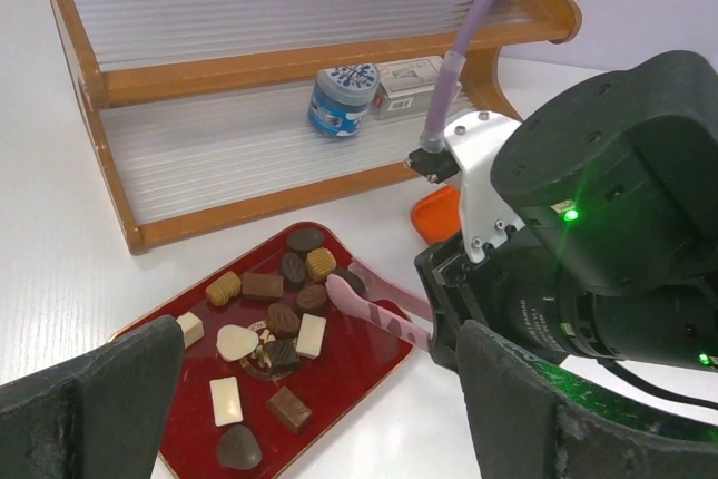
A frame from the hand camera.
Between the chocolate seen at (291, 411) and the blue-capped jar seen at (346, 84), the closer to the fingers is the chocolate.
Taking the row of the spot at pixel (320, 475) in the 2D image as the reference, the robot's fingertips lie above it.
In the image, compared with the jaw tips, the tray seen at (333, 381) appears lower.
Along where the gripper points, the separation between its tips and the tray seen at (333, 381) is 11.0 cm.
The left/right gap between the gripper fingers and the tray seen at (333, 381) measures 0.2 cm to the right.
